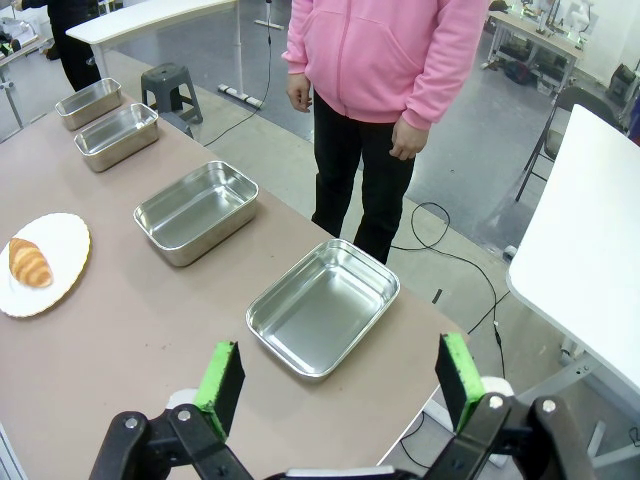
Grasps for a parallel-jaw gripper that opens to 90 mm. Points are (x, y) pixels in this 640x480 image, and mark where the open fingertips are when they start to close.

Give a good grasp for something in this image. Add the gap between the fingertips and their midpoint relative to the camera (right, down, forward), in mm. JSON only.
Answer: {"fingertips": [[335, 352], [345, 373]], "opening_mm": 31, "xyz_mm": [25, 146, 440]}

